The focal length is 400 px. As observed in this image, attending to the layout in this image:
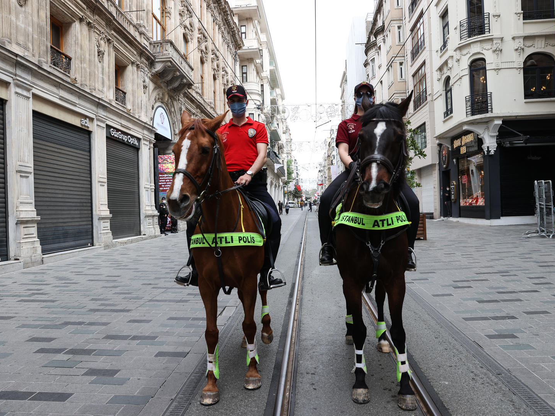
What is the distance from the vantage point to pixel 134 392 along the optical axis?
10.9 ft

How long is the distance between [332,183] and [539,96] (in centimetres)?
2111

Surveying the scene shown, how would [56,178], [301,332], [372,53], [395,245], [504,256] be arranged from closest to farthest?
[395,245], [301,332], [504,256], [56,178], [372,53]

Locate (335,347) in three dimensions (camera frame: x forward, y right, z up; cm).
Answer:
(431, 61, -149)

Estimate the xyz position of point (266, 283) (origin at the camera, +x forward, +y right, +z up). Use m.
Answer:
(4.09, -0.11, -0.76)

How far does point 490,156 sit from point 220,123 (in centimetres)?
2180

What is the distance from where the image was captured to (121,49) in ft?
54.5

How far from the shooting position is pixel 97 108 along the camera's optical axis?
580 inches

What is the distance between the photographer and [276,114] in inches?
2132

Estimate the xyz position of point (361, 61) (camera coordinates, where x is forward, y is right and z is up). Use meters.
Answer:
(60.42, 12.48, 21.93)

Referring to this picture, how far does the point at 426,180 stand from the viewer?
31.6 metres

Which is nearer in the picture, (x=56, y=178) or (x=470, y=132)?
(x=56, y=178)

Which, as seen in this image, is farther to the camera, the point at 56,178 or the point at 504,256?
the point at 56,178

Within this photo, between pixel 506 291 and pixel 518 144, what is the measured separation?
17296 millimetres

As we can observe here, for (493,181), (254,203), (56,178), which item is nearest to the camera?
(254,203)

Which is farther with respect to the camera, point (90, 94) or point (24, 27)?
point (90, 94)

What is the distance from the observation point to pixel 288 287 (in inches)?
289

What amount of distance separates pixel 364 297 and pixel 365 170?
3.87 metres

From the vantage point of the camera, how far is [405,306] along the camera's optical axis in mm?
5891

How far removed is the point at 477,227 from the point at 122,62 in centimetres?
1887

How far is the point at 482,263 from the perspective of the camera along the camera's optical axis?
9.52 metres

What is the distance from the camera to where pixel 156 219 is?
20.3m

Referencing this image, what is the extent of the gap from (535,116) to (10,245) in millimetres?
22969
